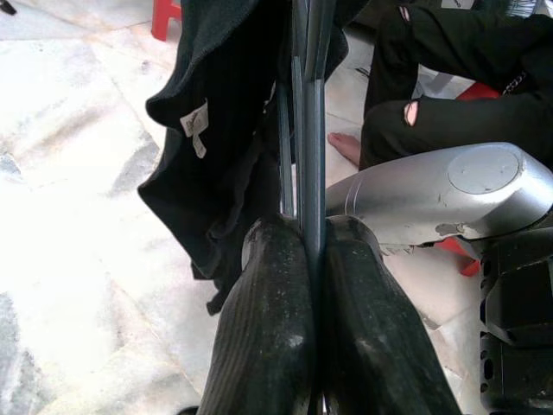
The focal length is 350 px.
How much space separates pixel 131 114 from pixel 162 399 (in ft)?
2.409

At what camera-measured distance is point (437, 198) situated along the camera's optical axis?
0.309 metres

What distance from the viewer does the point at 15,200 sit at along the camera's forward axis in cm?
80.7

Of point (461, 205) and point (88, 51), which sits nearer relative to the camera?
point (461, 205)

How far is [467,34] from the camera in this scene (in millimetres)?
866

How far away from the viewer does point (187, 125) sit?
0.648ft

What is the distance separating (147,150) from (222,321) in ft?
3.193

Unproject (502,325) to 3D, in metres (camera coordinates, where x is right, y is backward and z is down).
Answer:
(0.144, -0.225, 0.076)

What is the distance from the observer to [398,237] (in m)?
0.360

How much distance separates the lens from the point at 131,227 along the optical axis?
0.849 meters

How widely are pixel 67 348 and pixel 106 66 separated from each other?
78.7 cm

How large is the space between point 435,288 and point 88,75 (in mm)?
1199

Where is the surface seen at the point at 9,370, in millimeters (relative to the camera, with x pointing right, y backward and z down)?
(-520, -665, 310)

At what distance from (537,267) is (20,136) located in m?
1.072

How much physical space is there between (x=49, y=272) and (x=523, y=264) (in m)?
0.854

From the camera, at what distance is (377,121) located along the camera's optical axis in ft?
2.501

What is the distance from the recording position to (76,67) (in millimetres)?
1002

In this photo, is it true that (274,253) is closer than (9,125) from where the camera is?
Yes

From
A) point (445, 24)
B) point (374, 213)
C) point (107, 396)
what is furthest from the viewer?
point (445, 24)

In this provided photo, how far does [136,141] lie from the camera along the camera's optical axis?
95.4 cm

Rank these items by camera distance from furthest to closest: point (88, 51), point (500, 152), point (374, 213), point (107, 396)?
1. point (88, 51)
2. point (107, 396)
3. point (374, 213)
4. point (500, 152)

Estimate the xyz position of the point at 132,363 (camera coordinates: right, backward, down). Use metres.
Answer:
(-0.308, -0.722, 0.323)

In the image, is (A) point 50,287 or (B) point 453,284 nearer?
(A) point 50,287
